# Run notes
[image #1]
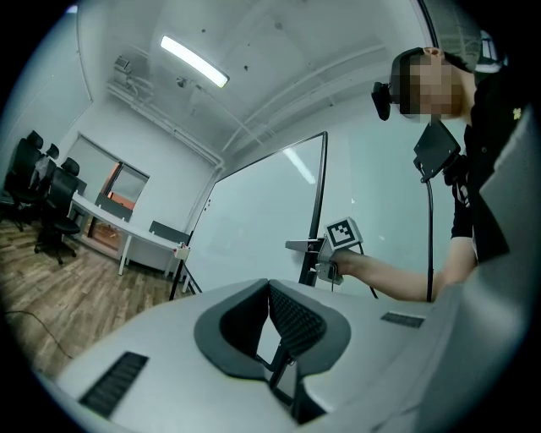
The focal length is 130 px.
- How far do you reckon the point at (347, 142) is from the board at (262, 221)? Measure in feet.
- Around 4.1ft
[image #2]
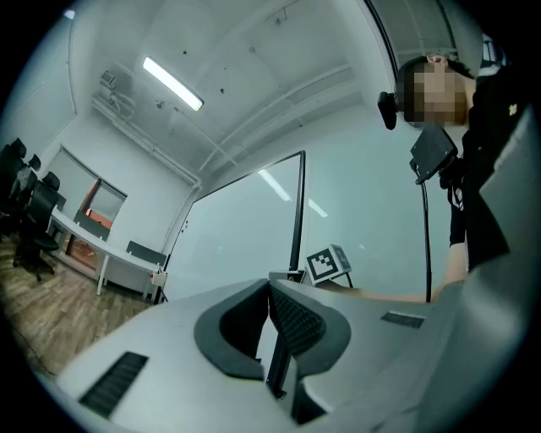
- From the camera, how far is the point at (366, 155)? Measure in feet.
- Around 2.8ft
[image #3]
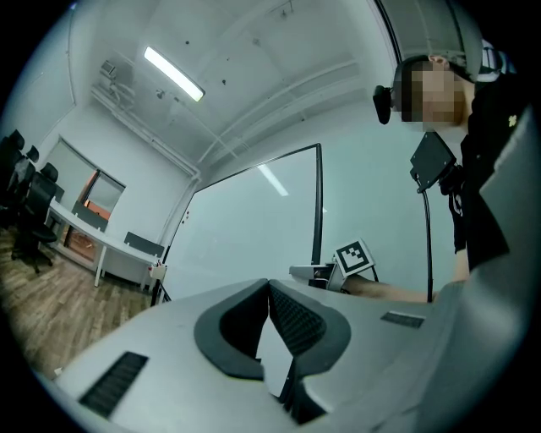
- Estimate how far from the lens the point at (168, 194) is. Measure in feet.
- Around 7.7ft
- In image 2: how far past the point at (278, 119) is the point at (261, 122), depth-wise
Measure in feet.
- Around 1.0ft
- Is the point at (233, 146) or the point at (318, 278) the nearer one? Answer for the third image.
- The point at (318, 278)
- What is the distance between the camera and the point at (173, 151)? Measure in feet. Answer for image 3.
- Around 7.2ft
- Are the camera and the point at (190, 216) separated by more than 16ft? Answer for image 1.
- No
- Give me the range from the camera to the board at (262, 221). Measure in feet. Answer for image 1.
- Around 1.7ft
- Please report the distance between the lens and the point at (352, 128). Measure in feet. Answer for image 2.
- Around 3.8ft
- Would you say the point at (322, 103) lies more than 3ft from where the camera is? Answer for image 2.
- Yes
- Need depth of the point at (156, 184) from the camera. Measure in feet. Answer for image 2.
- Around 7.2ft
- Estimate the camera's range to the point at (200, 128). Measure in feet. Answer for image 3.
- Around 7.8ft
